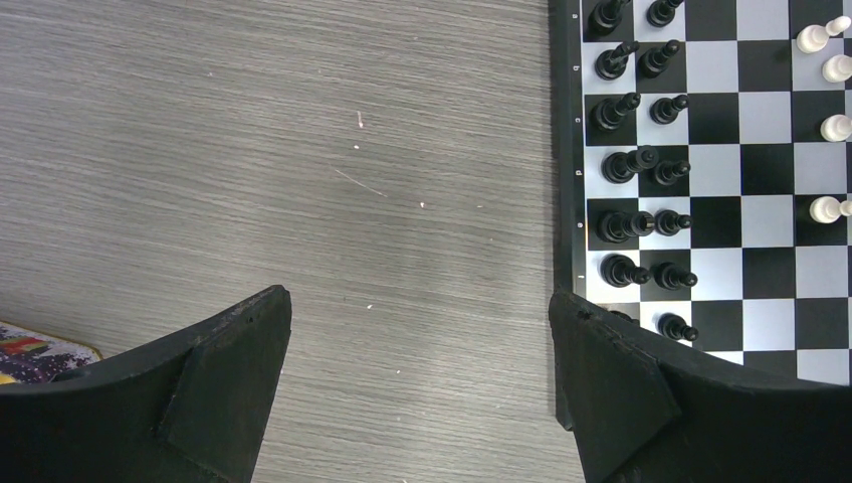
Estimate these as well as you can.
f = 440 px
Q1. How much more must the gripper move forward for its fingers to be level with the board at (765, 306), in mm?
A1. It's 56 mm.

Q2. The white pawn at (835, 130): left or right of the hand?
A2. Right, judging by the image.

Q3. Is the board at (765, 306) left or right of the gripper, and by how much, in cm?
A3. Should be 20.9 cm right.

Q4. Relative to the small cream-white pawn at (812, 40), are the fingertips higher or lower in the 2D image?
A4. The fingertips are lower in the 2D image.

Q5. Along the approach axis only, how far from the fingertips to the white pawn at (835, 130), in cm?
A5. Approximately 13.4 cm.

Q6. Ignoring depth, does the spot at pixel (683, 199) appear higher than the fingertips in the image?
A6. Yes.

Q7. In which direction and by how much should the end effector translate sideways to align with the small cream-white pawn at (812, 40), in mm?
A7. I'd say 233 mm right.

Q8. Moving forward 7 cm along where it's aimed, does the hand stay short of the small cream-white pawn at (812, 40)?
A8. yes

